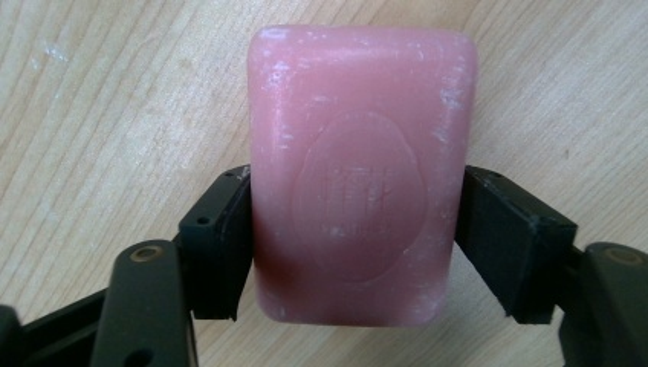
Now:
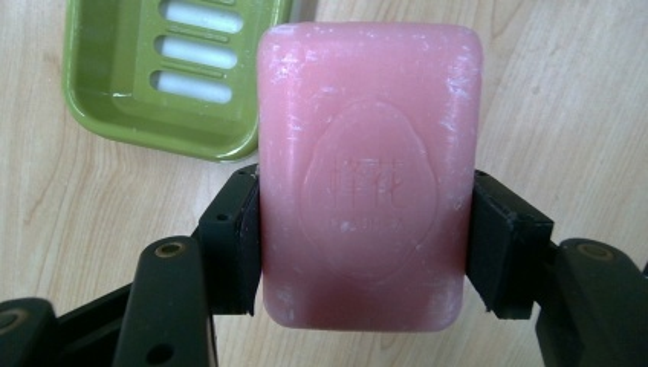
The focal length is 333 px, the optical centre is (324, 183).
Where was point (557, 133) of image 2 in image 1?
[617, 44]
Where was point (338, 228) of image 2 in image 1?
moved
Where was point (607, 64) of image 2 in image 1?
out of view
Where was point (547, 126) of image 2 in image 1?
[609, 22]
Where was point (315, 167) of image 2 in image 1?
moved
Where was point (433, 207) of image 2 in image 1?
moved
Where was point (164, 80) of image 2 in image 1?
out of view
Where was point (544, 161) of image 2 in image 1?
[573, 87]
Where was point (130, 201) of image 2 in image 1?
out of view
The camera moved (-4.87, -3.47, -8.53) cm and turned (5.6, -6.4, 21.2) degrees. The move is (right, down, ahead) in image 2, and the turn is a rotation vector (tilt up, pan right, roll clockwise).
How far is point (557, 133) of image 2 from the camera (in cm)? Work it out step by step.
Same point in image 1: (617, 44)
Lens distortion: small
With the camera's turn undone = (617, 44) rotated by (-5.6, 6.4, -21.2) degrees = (600, -38)
Shift in y = -38 - 133 = -171 px
Pixels from centre = -38 - 183 = -221 px
Depth = (focal length × move down - pixels from centre × move ahead) / shift = (333 × (-3.47) - (-221) × (-8.53)) / (-171) = (-1155.51 - 1885.13) / (-171) = -3040.64 / (-171) = 17.8 cm
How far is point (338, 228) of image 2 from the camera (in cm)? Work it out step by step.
Same point in image 1: it moved, so can't triangulate
Estimated depth ≈ 7.2 cm
